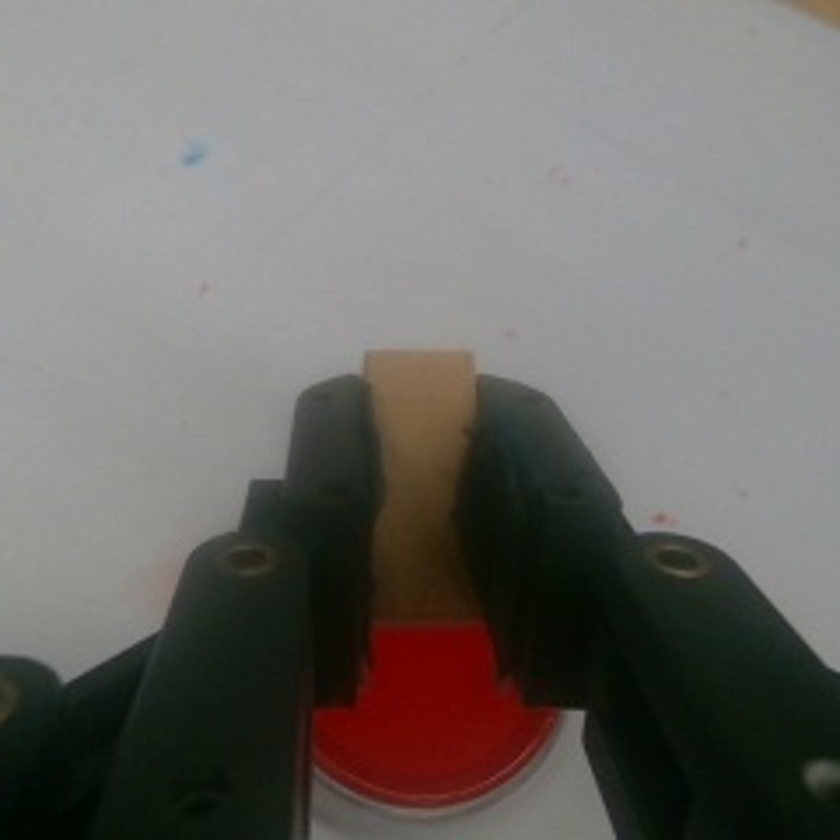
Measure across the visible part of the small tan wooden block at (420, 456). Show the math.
Real size ≈ 3.8 cm
Endpoints: (419, 351), (423, 620)
Apparent size = √((423 - 419)² + (620 - 351)²) = 269 px
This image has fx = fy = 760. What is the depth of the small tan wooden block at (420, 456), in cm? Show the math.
Depth = focal length × real size / apparent size = 760 × 3.8 / 269 = 10.7 cm
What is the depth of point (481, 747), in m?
0.178
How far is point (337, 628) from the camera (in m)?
0.079
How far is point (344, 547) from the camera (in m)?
0.079
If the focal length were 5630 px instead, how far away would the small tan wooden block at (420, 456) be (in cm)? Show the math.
Depth = focal length × real size / apparent size = 5630 × 3.8 / 269 = 79.5 cm
